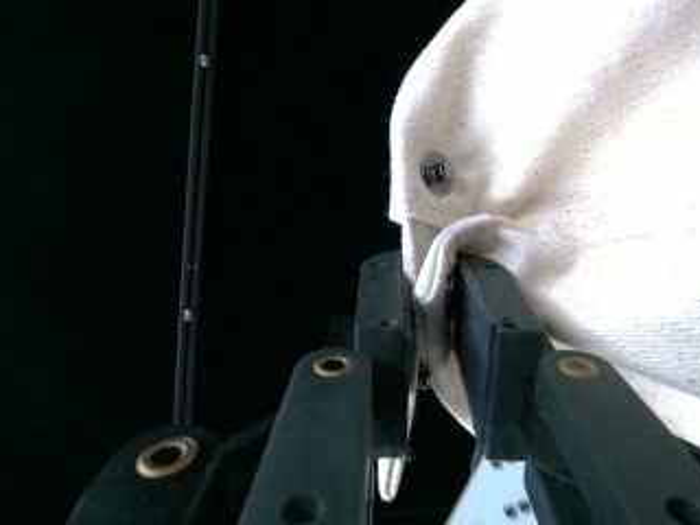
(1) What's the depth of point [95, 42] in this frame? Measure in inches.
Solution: 38.8 in, roughly.
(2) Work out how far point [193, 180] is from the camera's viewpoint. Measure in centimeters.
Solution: Estimated at 106.3 cm.
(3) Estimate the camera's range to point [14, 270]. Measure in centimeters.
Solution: Maybe 103.2 cm.
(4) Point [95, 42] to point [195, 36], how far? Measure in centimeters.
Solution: Around 19.1 cm, point to point.
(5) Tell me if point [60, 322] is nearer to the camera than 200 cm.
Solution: yes
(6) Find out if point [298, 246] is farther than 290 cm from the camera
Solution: no
